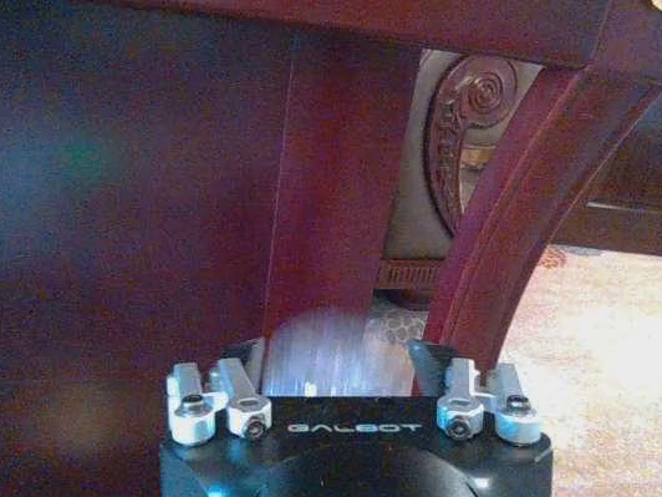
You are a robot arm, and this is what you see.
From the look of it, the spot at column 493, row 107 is 41 inches from the camera.
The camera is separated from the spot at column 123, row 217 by 26 inches.
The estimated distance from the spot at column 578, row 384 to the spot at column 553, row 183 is 36 inches.
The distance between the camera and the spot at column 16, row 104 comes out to 22 inches.
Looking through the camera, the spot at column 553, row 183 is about 14 inches away.
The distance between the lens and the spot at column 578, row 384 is 43 inches.
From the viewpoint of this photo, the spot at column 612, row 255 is 72 inches away.
